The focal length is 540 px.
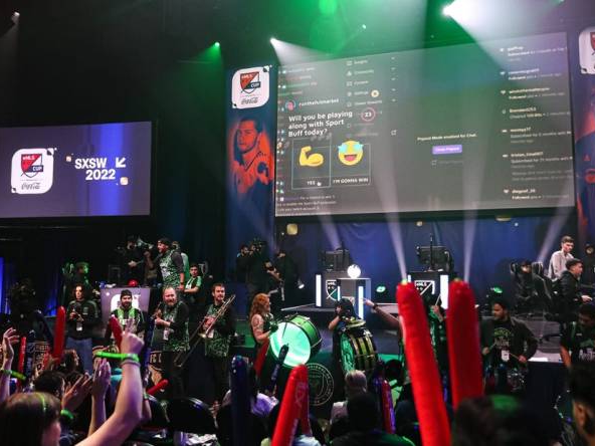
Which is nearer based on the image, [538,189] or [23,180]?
[538,189]

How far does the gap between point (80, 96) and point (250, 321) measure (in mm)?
8554

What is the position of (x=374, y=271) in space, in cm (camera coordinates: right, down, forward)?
(167, 106, 1173)

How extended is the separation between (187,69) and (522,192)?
797 centimetres

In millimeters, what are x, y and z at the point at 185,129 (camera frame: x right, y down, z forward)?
(-2584, -2177, 12743)

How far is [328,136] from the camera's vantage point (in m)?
11.0

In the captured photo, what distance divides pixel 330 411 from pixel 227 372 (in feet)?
4.67

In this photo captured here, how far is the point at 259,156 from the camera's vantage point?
12018 mm

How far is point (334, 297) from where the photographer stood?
33.0ft

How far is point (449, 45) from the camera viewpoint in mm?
10182

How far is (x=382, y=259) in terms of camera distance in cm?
1166

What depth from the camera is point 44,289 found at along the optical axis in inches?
487

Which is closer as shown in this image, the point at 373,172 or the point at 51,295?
the point at 373,172

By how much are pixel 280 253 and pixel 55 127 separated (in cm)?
538

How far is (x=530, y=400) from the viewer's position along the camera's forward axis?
5338mm

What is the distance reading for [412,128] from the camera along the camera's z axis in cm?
1035

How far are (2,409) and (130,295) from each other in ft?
22.5

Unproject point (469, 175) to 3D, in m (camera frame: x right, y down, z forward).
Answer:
(3.19, -0.88, 9.90)

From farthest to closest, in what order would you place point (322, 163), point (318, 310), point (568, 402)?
point (322, 163) → point (318, 310) → point (568, 402)

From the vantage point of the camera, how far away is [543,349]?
7.14 meters

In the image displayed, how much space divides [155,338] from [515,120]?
714 centimetres

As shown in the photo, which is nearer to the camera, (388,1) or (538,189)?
(538,189)

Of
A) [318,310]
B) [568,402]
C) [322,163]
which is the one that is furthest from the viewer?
[322,163]
